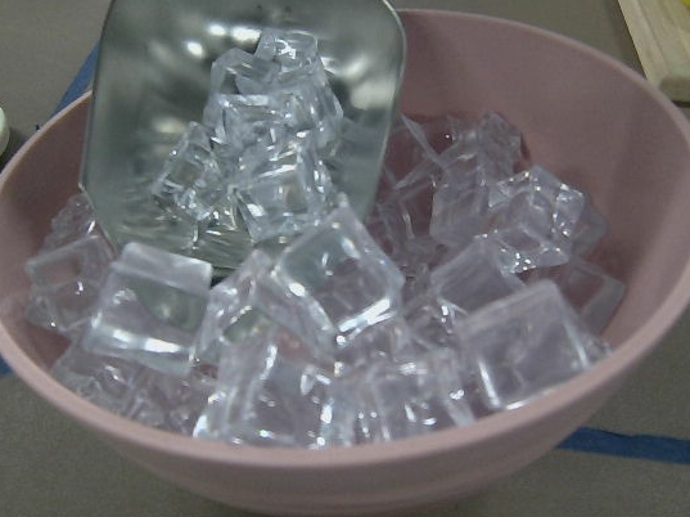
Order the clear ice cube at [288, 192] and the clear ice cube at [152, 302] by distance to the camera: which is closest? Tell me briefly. the clear ice cube at [152, 302]
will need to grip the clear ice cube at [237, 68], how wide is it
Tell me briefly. Maybe 2.4 cm.
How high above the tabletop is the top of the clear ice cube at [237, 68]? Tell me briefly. It reaches 9.2 cm.
